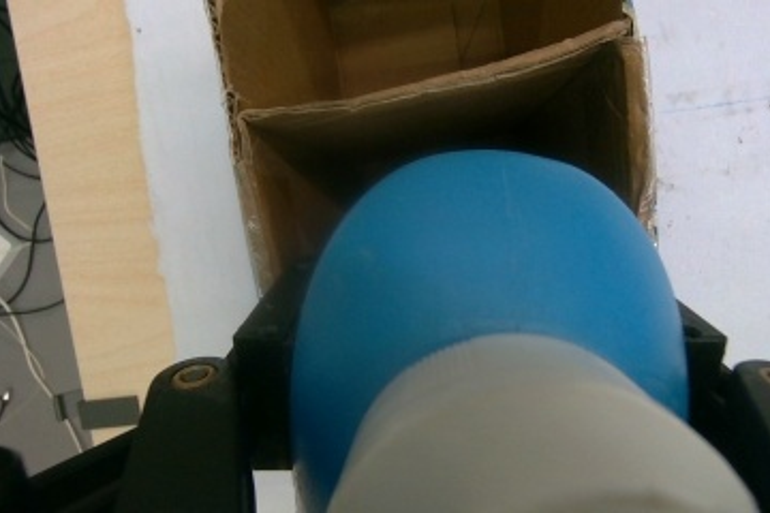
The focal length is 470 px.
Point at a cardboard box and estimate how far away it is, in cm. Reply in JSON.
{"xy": [349, 71], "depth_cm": 26.2}
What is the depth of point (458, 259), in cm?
7.1
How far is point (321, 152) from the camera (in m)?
0.177
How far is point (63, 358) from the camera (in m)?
1.068
